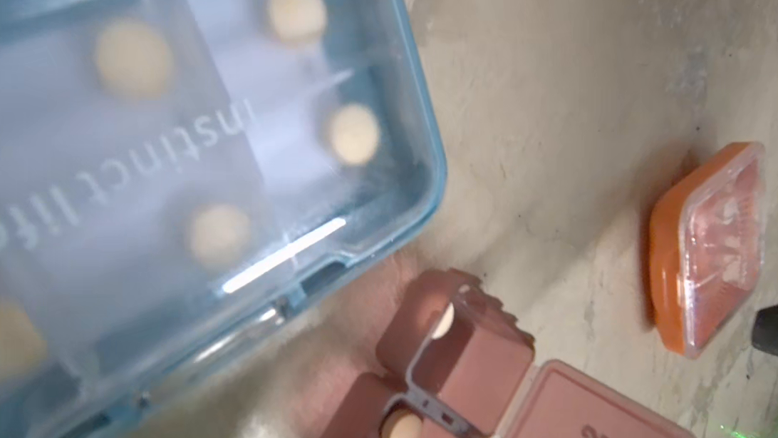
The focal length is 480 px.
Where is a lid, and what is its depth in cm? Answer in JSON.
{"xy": [708, 214], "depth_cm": 18.7}
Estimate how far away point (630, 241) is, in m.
0.19
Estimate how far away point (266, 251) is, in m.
0.09
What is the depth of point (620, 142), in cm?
17.1
